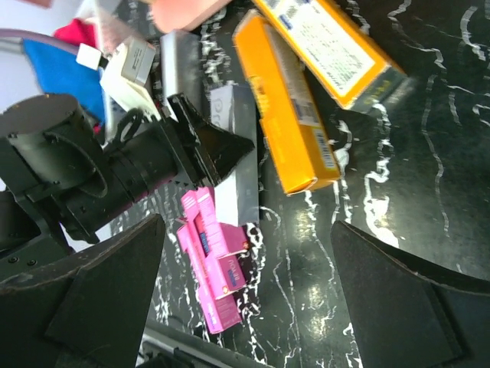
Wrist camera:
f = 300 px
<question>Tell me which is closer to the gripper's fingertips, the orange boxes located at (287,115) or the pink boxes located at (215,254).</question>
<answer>orange boxes</answer>
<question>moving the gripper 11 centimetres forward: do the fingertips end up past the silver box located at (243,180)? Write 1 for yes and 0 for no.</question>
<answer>0</answer>
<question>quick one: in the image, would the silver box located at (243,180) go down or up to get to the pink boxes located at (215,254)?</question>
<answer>down</answer>
